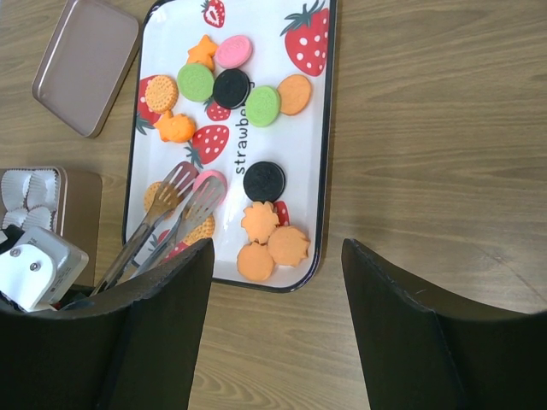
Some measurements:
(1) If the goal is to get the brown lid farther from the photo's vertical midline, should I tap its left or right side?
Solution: right
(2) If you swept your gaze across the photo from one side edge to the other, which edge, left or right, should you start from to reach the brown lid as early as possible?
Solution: left
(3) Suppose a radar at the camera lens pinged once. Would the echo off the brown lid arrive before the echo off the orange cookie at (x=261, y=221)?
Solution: no
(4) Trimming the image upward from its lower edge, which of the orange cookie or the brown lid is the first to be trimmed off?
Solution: the orange cookie
